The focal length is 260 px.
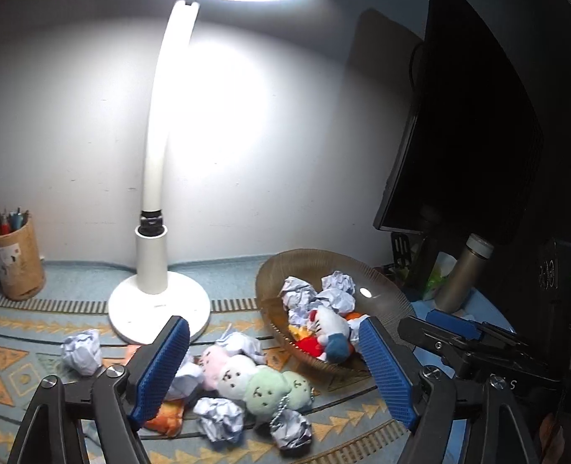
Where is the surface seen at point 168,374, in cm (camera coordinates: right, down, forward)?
(-4.6, 5.6, 8.3)

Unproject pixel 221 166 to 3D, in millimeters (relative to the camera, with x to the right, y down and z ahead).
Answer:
(-100, -104, 390)

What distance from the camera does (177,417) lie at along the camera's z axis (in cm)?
20.0

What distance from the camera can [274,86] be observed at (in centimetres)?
35.7

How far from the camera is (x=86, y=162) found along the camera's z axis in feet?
0.966

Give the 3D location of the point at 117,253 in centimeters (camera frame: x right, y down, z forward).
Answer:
(-29.3, 3.3, 38.1)

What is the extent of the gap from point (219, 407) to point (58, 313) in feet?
0.965

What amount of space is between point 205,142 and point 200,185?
0.071 metres

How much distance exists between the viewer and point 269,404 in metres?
0.199

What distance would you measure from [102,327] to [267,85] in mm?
436

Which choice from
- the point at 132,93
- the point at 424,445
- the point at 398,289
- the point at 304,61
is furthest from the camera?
the point at 398,289

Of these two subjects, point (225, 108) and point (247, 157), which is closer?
point (225, 108)

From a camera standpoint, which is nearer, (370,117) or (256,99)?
(256,99)

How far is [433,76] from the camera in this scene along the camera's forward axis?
31.8 cm

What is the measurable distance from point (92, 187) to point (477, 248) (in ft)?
2.465

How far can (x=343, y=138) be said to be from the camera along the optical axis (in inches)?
17.48

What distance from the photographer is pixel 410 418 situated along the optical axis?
59 millimetres

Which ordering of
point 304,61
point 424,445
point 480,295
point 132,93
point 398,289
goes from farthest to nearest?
point 480,295, point 398,289, point 304,61, point 132,93, point 424,445

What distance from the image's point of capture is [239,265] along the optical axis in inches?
19.08

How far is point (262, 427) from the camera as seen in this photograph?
0.759ft

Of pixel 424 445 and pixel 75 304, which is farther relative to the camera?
pixel 75 304

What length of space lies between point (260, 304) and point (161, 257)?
0.516 feet

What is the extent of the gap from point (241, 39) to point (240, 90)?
8.6cm
